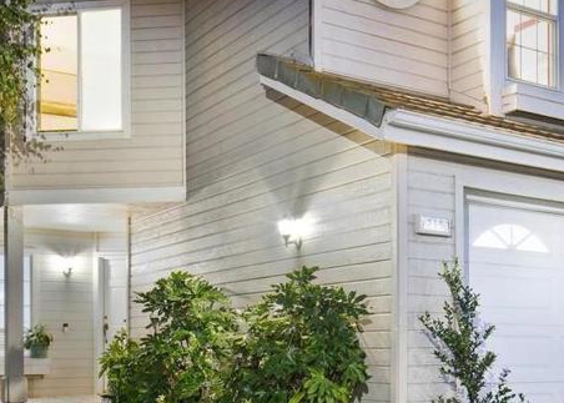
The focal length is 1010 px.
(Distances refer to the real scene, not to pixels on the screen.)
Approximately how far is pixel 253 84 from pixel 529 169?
3.12 metres

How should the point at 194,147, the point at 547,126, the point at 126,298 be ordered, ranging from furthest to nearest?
the point at 126,298, the point at 194,147, the point at 547,126

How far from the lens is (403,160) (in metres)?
8.53

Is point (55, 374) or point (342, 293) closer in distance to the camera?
point (342, 293)

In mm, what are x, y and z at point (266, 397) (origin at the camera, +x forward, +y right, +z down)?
(8374, -123, 1594)

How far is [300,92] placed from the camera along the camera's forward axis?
9.21 m

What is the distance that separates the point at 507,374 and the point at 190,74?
5.58m

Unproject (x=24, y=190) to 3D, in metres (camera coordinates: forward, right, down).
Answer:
(12.67, -3.20, -0.15)

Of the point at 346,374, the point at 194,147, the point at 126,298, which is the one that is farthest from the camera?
the point at 126,298

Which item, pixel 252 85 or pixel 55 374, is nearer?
pixel 252 85

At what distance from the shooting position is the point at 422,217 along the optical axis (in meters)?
8.57

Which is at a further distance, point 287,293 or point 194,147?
point 194,147

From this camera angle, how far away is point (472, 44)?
1022 cm

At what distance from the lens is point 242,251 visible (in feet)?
36.5

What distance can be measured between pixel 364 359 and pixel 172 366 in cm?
176

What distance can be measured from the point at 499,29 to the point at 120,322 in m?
8.15

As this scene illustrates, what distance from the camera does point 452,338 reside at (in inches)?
330

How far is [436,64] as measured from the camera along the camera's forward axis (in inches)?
413

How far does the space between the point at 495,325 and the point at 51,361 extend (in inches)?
338

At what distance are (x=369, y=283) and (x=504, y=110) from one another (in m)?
2.50

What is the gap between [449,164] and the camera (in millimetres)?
8852

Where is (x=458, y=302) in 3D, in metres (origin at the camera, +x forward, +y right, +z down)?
(8.51, 1.49, 0.85)

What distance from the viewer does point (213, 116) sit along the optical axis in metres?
11.7
